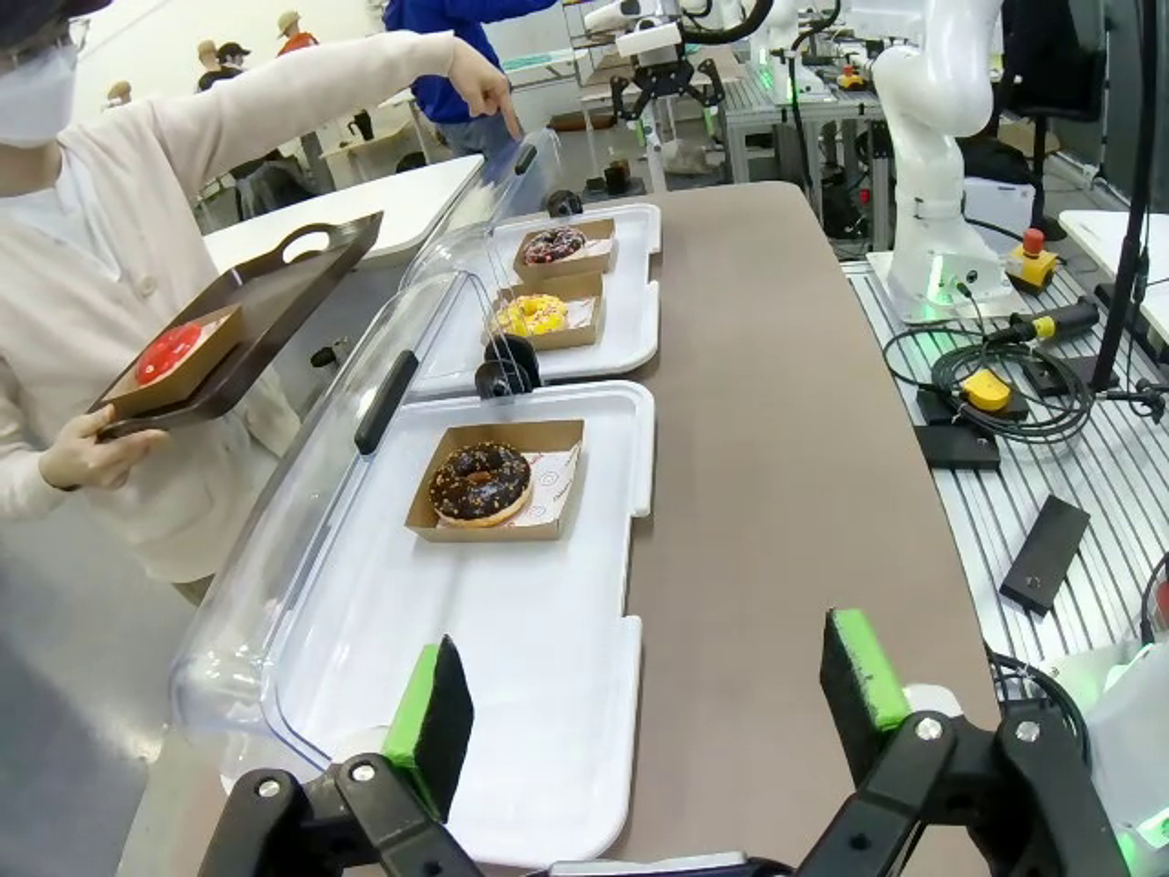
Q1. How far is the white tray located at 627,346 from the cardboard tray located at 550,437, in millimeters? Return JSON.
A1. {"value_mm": 167}

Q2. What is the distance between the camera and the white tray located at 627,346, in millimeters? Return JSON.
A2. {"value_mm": 729}

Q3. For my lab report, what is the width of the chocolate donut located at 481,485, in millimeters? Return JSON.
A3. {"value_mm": 90}

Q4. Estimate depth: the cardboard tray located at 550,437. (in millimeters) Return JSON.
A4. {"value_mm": 624}

